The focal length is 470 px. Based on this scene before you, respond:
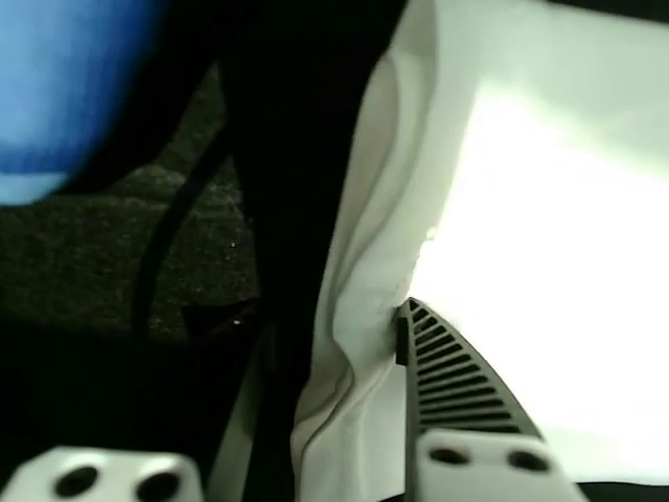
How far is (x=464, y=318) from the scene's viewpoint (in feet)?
0.442
